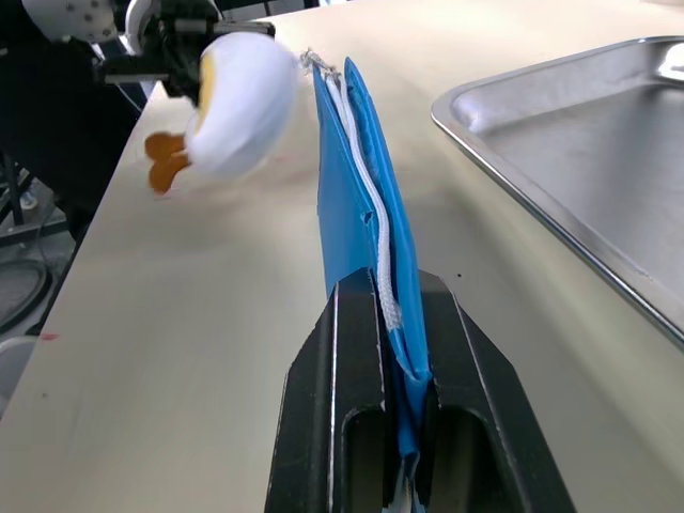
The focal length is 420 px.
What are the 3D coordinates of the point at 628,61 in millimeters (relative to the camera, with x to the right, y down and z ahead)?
(202, -133, 289)

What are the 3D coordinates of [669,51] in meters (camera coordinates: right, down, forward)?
(0.231, -0.140, 0.289)

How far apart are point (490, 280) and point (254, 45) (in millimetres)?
160

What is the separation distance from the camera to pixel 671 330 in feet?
0.434

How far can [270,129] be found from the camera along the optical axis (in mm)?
210

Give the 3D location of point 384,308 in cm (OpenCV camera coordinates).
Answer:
(0.7, 1.0, 7.2)

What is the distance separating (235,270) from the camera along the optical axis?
0.676ft

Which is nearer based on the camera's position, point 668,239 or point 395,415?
point 395,415

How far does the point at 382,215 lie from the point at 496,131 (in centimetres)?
21.1

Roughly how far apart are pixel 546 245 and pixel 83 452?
0.200 meters

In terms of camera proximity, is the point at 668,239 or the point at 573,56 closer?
the point at 668,239

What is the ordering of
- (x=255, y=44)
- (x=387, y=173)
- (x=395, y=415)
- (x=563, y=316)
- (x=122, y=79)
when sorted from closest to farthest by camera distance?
(x=395, y=415), (x=387, y=173), (x=563, y=316), (x=255, y=44), (x=122, y=79)

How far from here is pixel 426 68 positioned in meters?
0.379

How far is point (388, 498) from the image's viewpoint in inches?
2.40

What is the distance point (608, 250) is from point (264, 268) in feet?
0.483

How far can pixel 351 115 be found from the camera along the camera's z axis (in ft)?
0.411

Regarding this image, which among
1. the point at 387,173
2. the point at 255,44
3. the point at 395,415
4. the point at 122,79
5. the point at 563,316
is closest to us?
the point at 395,415

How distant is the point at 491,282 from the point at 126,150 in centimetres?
30.5

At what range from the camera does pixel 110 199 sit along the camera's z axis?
0.924ft

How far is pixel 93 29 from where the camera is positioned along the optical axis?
0.981ft

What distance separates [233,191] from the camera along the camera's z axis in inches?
10.40

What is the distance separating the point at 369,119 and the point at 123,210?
21.1 cm
